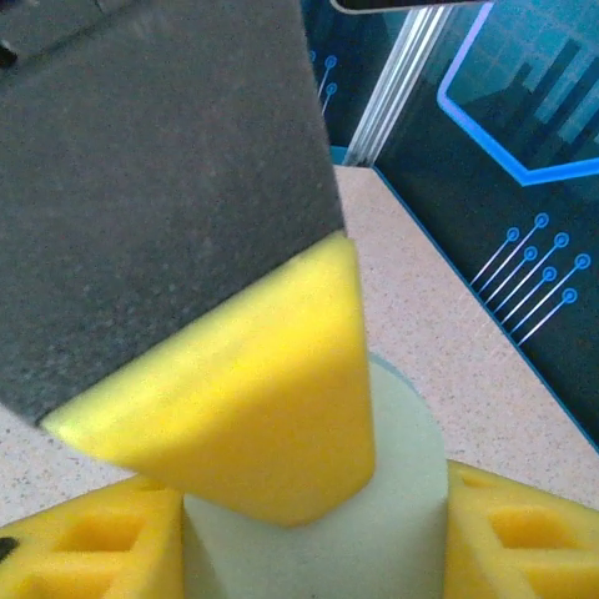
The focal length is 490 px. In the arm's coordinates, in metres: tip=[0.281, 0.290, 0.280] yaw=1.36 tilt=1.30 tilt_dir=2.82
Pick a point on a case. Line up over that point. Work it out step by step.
Case: pixel (404, 499)
Spot straight below the gripper: (313, 485)
Gap right in the picture ≈ 0.008 m
Gap up in the picture ≈ -0.010 m
Picture right, in the arm's axes = (cos(yaw), sin(yaw)) = (cos(1.36), sin(1.36)) = (0.209, 0.978)
Picture up, in the arm's axes = (-sin(yaw), cos(yaw)) = (-0.978, 0.209)
Move = gap right × picture right + gap up × picture up = 0.008 × (0.209, 0.978) + (-0.010) × (-0.978, 0.209) = (0.011, 0.006) m
New position = tip + move = (0.281, 0.290) + (0.011, 0.006) = (0.292, 0.296) m
Length of the move = √(0.011² + 0.006²) = 0.013 m
Lined up before the move (within 0.02 m)? 0.013 < 0.02, so yes
